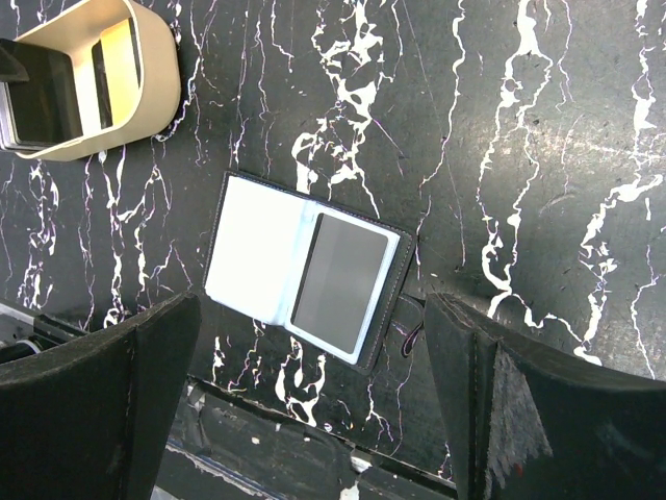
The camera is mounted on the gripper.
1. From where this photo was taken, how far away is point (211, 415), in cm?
35.9 centimetres
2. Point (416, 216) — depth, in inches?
10.3 inches
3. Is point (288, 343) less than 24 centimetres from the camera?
no
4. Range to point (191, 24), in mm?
322 millimetres
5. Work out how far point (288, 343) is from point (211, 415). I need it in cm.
11.3 centimetres
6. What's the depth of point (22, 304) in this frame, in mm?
468 millimetres
